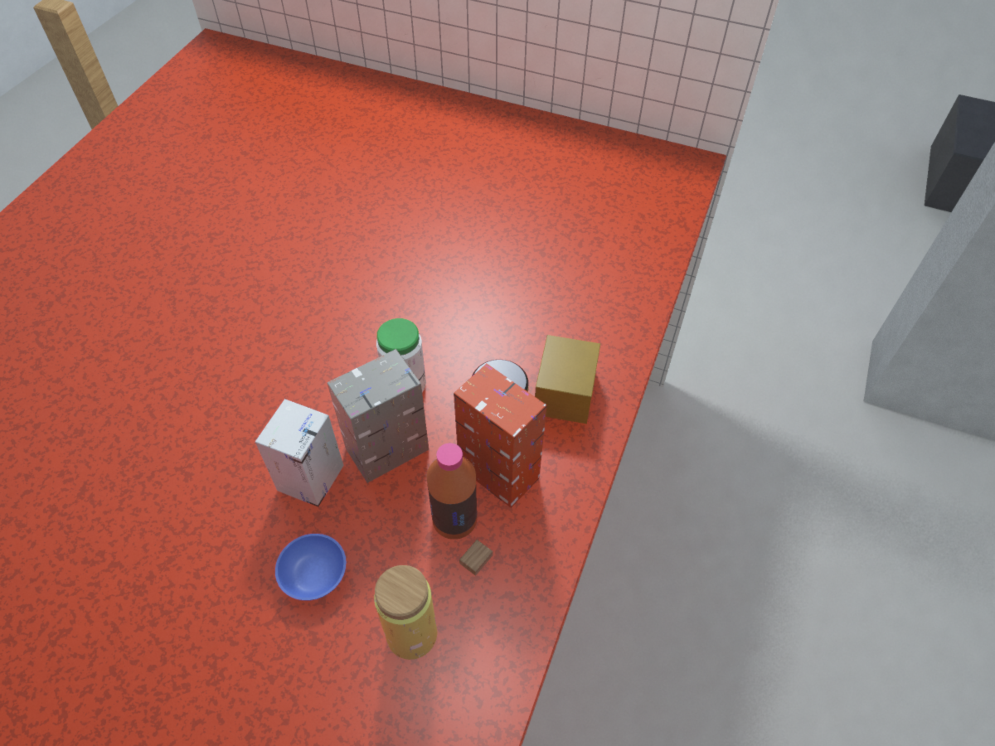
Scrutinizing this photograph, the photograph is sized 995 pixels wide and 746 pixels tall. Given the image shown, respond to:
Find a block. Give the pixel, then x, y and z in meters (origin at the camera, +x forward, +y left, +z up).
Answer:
(476, 557), at (1.022, 0.027, -0.236)

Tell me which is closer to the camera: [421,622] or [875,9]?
[421,622]

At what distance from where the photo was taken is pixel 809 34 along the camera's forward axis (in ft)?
10.308

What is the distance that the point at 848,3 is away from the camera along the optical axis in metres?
3.278

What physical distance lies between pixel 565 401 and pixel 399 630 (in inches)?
15.92

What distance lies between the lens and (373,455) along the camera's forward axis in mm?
1059

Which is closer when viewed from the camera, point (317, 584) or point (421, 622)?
point (421, 622)

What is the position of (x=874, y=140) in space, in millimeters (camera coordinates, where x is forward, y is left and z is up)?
(2753, -1296, 800)

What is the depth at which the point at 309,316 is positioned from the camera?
4.195 ft

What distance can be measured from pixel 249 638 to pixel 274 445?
0.774ft

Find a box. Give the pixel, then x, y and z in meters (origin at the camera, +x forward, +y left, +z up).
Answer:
(567, 378), at (1.122, -0.098, -0.008)

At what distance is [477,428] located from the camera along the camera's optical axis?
0.989 metres

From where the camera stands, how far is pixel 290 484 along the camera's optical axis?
1.055 meters

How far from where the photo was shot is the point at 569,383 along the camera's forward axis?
1.117 m

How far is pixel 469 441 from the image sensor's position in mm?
1031

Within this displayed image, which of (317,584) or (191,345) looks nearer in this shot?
(317,584)

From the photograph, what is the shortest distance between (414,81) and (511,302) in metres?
0.636

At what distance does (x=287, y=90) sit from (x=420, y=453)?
3.000 feet

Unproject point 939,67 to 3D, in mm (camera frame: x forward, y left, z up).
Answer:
(3014, -1665, 1150)
